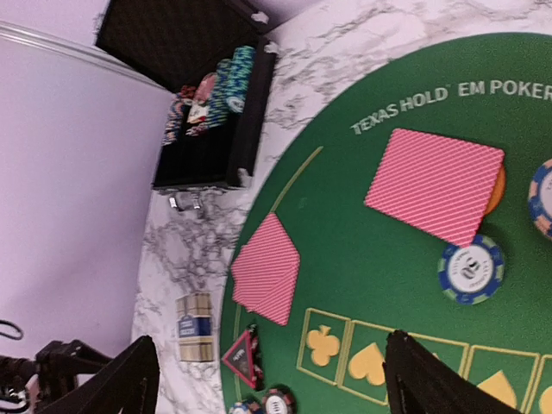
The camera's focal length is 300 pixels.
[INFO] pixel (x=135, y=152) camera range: 654 mm
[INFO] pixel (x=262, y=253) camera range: 296 mm
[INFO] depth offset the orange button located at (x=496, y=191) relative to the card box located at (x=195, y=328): -194 mm
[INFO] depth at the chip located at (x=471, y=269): 140 mm
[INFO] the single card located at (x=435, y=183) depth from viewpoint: 172 mm
